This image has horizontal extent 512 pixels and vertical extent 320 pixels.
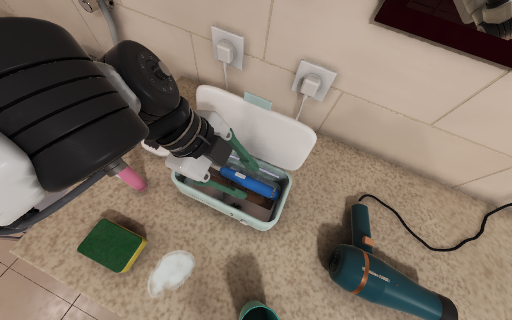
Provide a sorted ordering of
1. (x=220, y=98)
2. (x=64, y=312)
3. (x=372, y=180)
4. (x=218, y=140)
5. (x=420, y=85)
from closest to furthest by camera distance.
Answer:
(x=218, y=140) → (x=220, y=98) → (x=420, y=85) → (x=372, y=180) → (x=64, y=312)

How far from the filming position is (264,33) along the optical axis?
0.42 meters

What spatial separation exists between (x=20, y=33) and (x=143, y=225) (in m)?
0.39

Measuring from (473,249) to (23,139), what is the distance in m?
0.78

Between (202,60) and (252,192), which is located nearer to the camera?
(252,192)

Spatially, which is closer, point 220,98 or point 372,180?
point 220,98

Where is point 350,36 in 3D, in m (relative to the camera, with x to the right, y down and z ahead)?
(0.173, -0.226, 0.357)

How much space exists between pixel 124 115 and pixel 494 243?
0.80 m

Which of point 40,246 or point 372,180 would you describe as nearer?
point 40,246

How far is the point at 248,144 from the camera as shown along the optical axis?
404mm

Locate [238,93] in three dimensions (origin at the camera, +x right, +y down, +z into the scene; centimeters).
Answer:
(-5.3, -20.3, 59.4)

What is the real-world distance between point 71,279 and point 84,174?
15.62 inches

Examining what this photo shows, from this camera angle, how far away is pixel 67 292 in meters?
0.98

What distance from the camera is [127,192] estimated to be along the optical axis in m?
0.44

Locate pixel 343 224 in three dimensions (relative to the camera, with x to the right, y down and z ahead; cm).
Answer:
(20.7, 15.3, 46.1)

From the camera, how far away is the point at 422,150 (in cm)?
48.9

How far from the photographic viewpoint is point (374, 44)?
13.84 inches

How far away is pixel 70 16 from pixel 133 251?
0.78 m

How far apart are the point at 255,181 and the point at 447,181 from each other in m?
0.54

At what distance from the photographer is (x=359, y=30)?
344 mm

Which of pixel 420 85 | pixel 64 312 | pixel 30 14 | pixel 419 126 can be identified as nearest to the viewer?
pixel 420 85

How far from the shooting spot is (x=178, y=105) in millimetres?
221

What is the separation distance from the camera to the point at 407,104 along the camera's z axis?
1.355 ft
